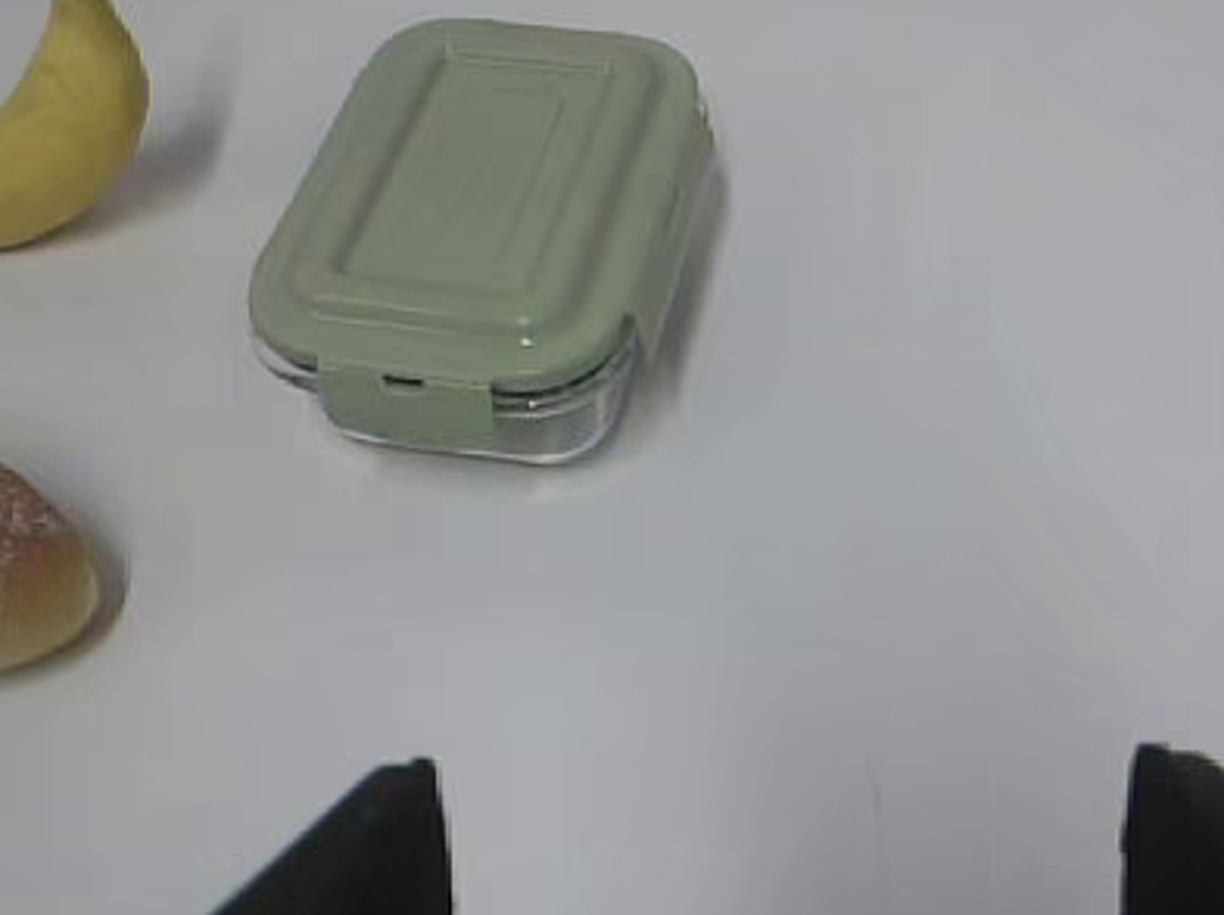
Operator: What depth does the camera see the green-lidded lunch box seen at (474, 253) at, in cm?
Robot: approximately 40.5 cm
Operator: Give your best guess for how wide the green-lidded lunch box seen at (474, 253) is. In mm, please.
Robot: approximately 106 mm
